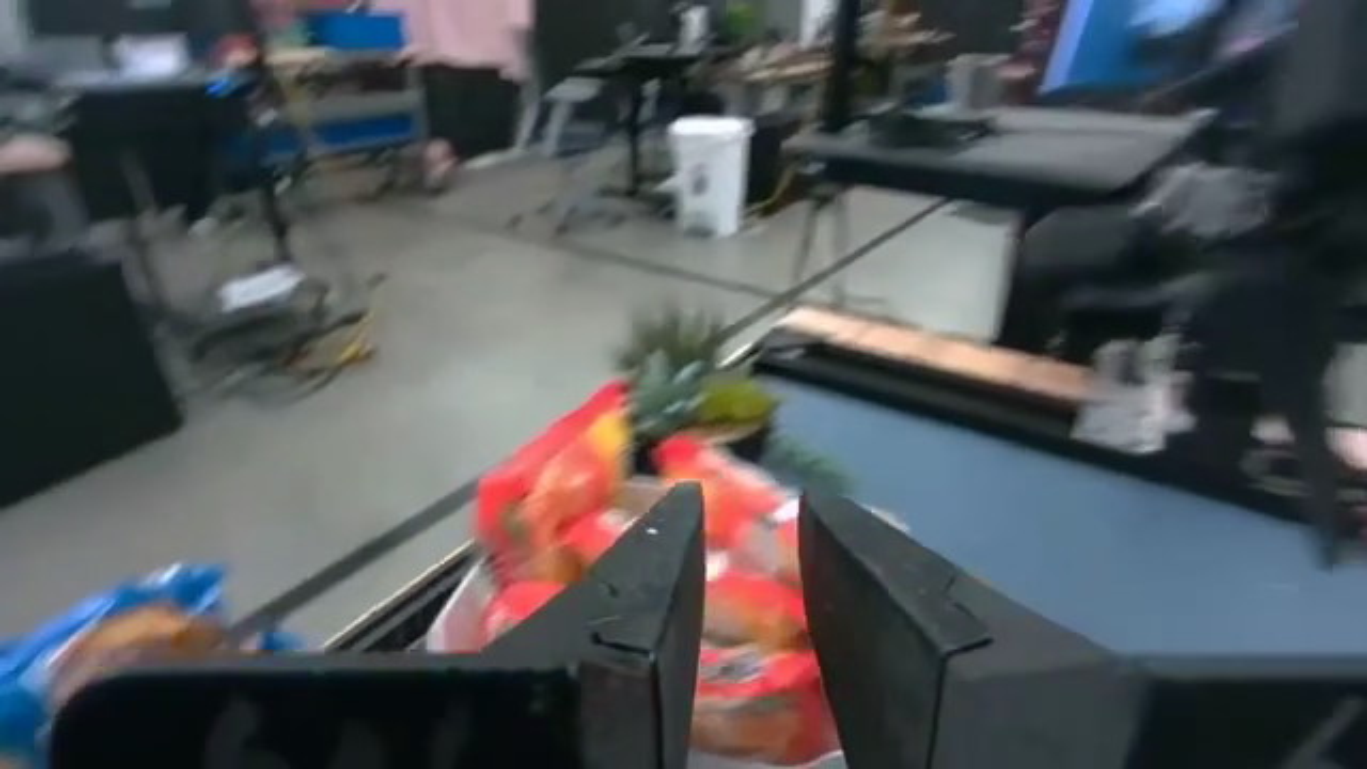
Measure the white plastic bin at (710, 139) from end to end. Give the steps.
Actual size ≈ 60.9 cm
Edge pixels: (704, 231), (712, 118)
Apparent size = √((712 - 704)² + (231 - 118)²) = 113 px
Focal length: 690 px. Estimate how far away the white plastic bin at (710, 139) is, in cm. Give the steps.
Depth = focal length · actual size / apparent size = 690 · 60.9 / 113 = 371.9 cm
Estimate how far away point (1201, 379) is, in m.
0.491
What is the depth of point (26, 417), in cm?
180.6
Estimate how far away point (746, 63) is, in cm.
437.0
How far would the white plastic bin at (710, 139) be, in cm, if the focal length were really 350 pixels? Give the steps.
Depth = focal length · actual size / apparent size = 350 · 60.9 / 113 = 188.6 cm
